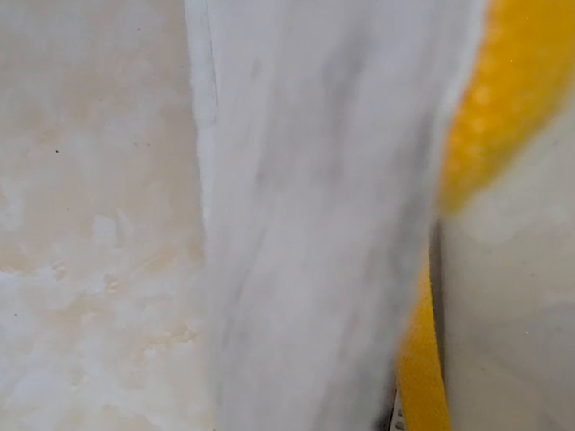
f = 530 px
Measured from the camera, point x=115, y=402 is 26.9 cm away.
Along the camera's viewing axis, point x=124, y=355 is 27.3 cm out.
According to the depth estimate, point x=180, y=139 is 29.1 cm from the camera.
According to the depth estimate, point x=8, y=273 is 28.6 cm from the camera.
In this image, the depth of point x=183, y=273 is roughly 27.8 cm.
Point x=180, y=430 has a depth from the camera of 26.4 cm.
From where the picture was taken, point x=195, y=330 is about 27.2 cm away.
